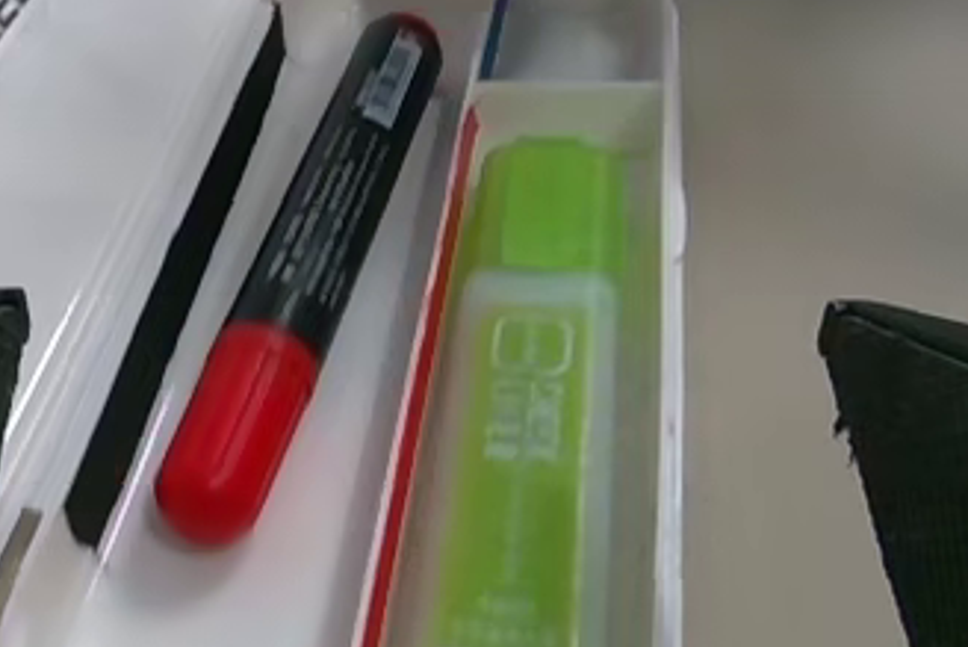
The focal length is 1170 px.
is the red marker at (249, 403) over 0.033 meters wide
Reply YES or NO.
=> NO
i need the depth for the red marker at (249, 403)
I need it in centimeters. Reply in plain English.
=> Seen from the camera, the red marker at (249, 403) lies at a depth of 18.3 centimeters.
